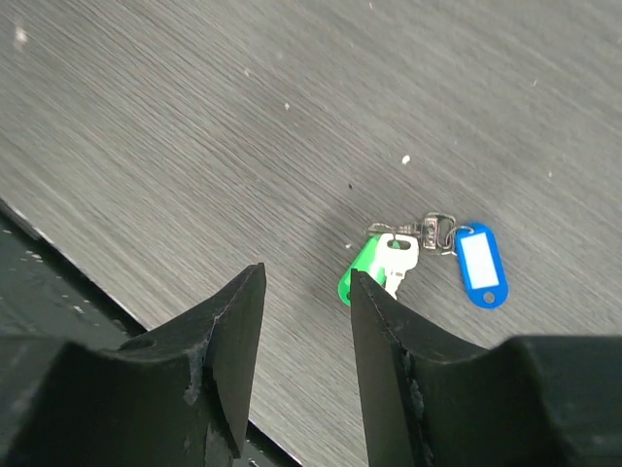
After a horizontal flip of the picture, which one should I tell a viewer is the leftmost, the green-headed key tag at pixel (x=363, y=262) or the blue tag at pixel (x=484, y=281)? the blue tag
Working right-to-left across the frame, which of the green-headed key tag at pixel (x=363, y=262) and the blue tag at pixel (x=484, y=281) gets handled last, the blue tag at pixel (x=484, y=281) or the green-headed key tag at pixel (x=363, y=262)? the green-headed key tag
